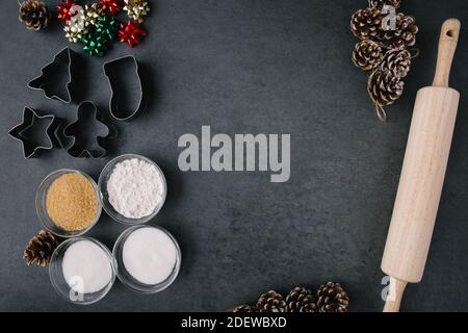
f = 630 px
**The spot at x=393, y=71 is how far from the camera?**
Roughly 30.9 in

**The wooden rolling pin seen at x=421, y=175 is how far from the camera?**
Roughly 29.8 in

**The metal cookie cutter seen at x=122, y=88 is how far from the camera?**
Roughly 33.1 in

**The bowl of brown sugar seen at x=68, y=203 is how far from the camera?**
Roughly 32.1 in

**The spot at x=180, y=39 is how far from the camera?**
Roughly 32.8 in

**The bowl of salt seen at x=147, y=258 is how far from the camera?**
Roughly 31.9 in

